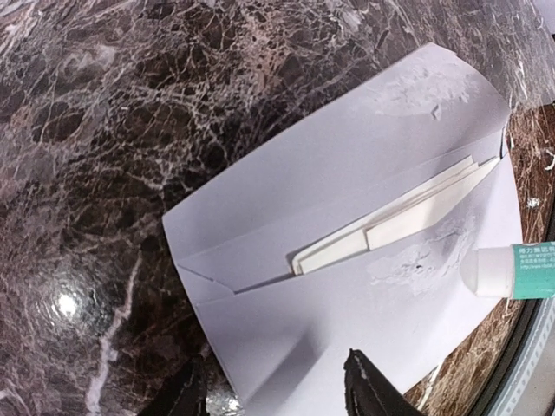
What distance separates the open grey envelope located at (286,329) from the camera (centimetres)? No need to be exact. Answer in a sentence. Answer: It's about 10 cm away.
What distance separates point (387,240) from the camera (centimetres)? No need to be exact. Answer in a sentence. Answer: It's about 12 cm away.
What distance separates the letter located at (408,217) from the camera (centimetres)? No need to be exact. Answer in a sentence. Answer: It's about 12 cm away.
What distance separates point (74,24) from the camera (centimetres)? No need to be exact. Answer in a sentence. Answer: It's about 8 cm away.
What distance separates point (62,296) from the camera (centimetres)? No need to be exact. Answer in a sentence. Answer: It's about 8 cm away.
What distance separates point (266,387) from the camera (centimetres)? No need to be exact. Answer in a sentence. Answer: It's about 10 cm away.
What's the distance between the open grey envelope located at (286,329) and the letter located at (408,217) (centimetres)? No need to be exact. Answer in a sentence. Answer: The distance is about 7 cm.
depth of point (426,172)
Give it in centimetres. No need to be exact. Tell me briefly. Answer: Estimated at 13 cm.
